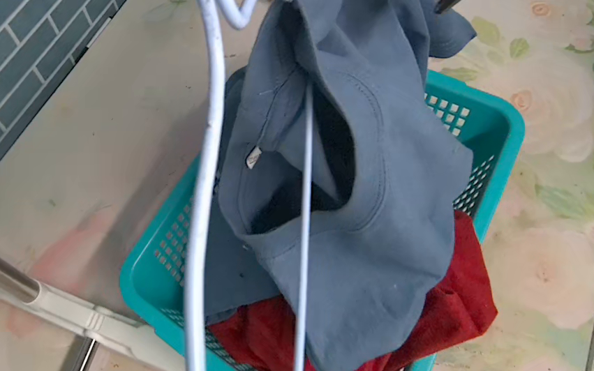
Along the camera's viewing axis, the basket at (493, 120) is 518 mm out.
Checking the red t-shirt at (464, 300) against point (410, 217), the one with less depth is point (410, 217).
Measured point to point, the red t-shirt at (464, 300) and the basket at (493, 120) are 190 mm apart.
Measured from the camera, point (109, 329) is 470 mm away.
